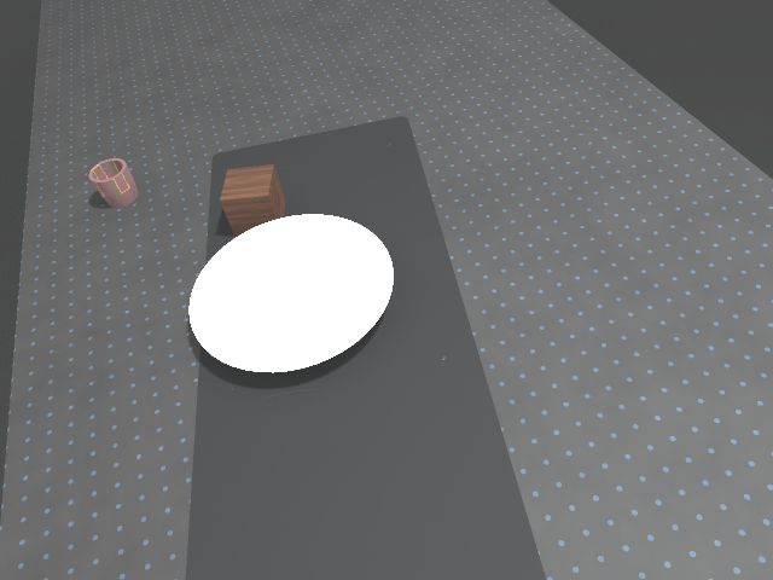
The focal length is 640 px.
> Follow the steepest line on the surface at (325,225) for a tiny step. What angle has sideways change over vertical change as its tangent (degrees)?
56°
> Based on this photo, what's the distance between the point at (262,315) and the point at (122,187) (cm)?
28.2 centimetres
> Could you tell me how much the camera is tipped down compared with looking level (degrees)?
48°
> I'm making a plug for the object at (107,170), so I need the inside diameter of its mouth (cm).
3.7 centimetres
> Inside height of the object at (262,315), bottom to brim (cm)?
2.0 centimetres
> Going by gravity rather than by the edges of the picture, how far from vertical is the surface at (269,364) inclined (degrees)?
56°
